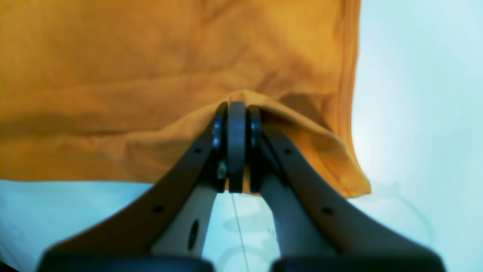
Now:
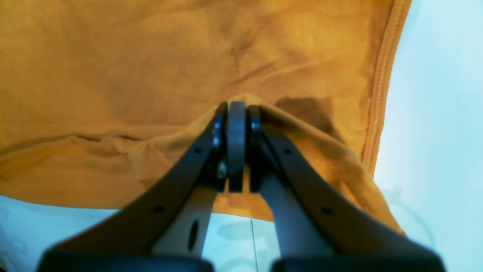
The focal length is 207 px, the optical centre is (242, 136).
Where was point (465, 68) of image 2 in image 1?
out of view
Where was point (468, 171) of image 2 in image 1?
[445, 103]
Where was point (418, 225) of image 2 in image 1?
[397, 167]
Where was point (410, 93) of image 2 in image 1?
[379, 21]
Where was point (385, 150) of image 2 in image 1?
[357, 87]
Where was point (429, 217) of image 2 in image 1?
[408, 157]
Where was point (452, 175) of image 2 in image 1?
[429, 110]
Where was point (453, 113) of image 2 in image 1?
[425, 40]
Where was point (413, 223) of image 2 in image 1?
[392, 165]
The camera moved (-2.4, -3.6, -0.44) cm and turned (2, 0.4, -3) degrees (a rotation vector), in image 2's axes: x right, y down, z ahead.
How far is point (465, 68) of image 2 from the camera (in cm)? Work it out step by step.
In image 1: out of view, so can't triangulate
Depth ≈ 13.3 cm
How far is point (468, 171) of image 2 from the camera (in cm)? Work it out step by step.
In image 1: (445, 103)
Lens distortion: too large to triangulate
Depth ≈ 14.9 cm
